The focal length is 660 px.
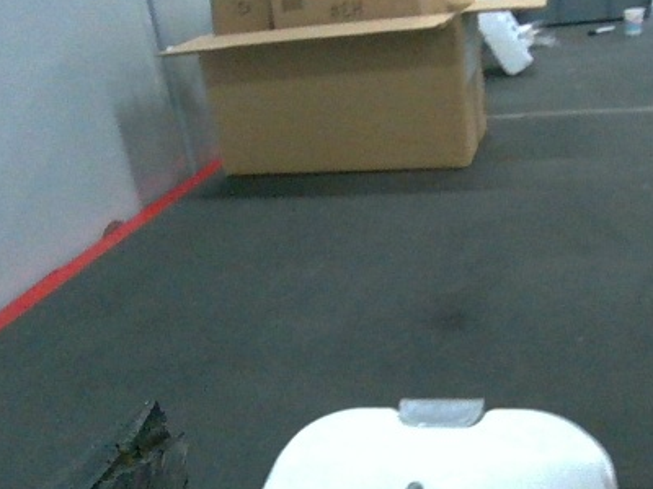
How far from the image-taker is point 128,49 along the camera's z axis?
3.814 feet

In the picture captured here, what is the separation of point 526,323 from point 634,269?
164 millimetres

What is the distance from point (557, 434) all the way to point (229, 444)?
25.9 cm

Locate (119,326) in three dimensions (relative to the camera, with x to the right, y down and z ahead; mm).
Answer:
(-233, 95, 767)

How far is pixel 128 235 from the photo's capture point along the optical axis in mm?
1053

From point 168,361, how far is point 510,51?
151.4cm

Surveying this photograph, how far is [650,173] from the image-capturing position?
967 millimetres

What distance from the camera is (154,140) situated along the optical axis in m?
1.220

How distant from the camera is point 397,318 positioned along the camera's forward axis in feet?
2.213

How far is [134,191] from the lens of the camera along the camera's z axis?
3.787 feet

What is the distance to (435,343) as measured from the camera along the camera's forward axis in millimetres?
621

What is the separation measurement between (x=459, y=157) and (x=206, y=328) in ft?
1.899

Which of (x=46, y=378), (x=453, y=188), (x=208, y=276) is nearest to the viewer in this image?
(x=46, y=378)

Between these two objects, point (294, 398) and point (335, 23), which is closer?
point (294, 398)

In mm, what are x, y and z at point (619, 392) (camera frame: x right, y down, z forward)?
(236, 119, 502)

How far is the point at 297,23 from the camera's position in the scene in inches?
45.28

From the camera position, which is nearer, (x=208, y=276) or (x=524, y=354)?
(x=524, y=354)

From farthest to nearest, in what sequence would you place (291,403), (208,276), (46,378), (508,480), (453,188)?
(453,188) > (208,276) > (46,378) > (291,403) > (508,480)

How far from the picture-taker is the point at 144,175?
3.886 ft

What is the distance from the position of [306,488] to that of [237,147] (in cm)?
86.1

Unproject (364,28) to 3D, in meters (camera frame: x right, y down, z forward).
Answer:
(0.059, -0.324, 1.002)

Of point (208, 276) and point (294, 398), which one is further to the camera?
point (208, 276)

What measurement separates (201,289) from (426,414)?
411 mm
